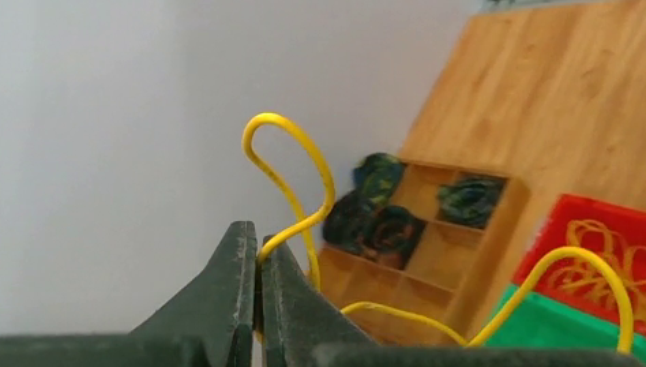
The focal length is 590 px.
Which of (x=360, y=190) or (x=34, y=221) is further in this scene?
(x=360, y=190)

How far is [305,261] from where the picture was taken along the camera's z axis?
3.032 ft

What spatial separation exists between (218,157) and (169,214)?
0.103 meters

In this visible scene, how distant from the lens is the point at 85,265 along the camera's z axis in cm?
69.5

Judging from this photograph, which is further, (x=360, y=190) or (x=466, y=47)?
(x=466, y=47)

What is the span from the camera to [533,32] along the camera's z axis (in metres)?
0.973

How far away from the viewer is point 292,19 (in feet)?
2.772

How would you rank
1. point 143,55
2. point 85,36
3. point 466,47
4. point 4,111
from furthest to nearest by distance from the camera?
point 466,47 > point 143,55 > point 85,36 > point 4,111

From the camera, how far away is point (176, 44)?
2.408 ft

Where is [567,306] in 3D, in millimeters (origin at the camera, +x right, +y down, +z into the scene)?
(243, 123, 621)

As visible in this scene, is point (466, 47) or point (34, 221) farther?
point (466, 47)

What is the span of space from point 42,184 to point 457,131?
62.2cm

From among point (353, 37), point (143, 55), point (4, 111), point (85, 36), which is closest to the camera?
point (4, 111)

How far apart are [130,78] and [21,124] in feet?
0.462

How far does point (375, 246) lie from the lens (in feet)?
2.784

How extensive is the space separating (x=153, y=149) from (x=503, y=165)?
1.607 ft

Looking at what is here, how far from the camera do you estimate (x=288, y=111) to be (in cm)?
86.2

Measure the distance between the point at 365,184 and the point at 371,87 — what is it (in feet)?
0.522

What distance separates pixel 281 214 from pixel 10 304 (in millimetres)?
388

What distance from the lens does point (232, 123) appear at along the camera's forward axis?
2.632 ft

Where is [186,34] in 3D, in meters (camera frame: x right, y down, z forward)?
(-0.177, -0.191, 0.740)

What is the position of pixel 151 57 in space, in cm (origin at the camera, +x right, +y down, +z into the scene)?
(-21.5, -15.7, 71.4)

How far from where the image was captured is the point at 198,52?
75.5 centimetres
